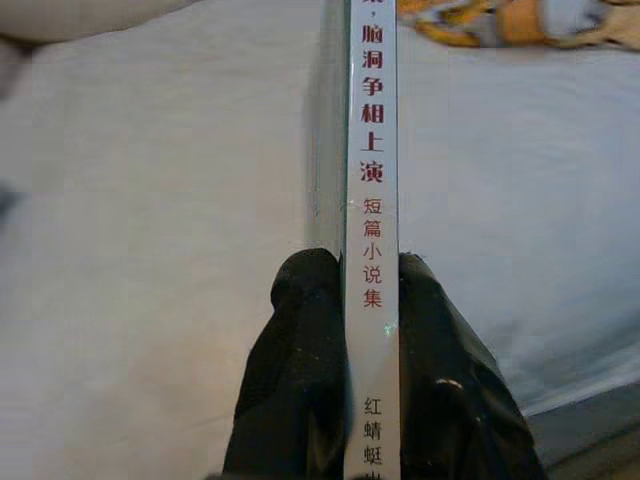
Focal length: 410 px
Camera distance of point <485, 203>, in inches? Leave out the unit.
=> 14.7
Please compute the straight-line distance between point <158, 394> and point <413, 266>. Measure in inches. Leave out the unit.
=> 10.5
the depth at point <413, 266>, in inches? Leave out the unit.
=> 3.2
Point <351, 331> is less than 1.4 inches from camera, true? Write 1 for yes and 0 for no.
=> 0
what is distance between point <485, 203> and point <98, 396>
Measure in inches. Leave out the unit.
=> 13.9
